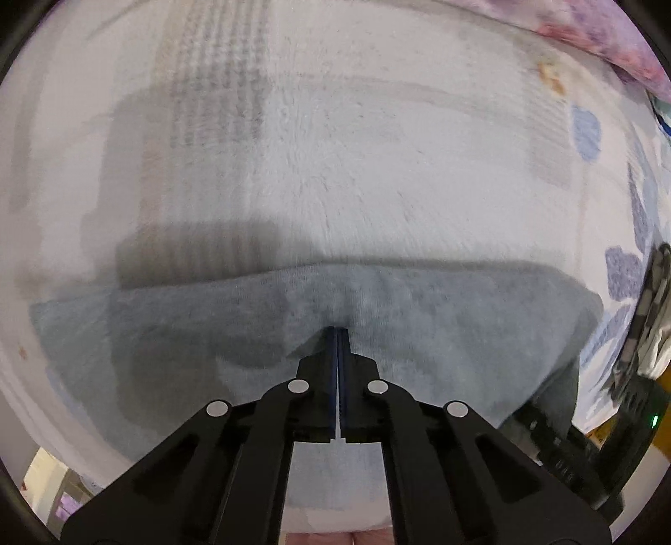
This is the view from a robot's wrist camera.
Please report the distance between the lens and the bed at (335, 146).
0.109 meters
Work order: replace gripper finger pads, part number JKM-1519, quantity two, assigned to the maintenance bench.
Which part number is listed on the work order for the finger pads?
JKM-1519
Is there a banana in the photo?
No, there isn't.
please estimate depth for the surface at (191, 330)
0.114 meters
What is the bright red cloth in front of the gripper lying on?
The cloth is grey, not red; it's on whitish fabric.
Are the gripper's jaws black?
Yes, they are.
Which of the surface at (158, 348) and the surface at (203, 472) is at the greater distance from the camera?
The surface at (158, 348)
